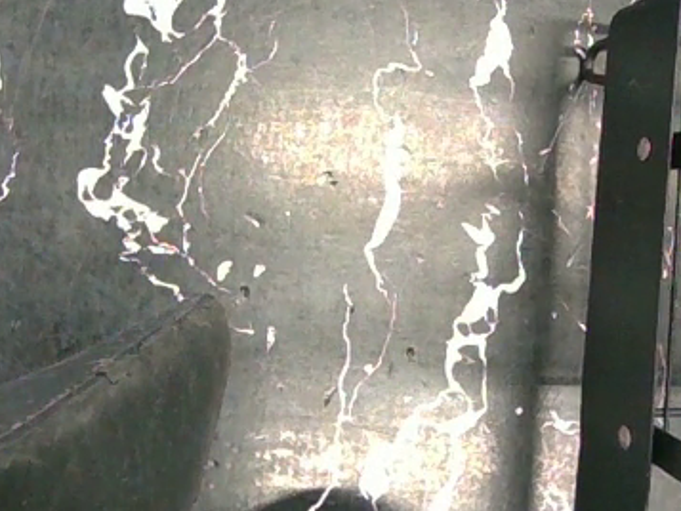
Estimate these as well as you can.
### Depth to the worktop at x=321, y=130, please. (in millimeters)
Maybe 300mm.

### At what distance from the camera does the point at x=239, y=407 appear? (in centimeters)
The camera is 30.0cm from the point at x=239, y=407.

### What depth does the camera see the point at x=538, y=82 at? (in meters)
Maybe 0.310m.

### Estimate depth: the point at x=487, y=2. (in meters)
Looks like 0.306m.

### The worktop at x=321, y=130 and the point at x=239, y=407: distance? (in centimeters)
It's about 10.1cm.

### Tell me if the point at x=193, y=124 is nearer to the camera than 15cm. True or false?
false

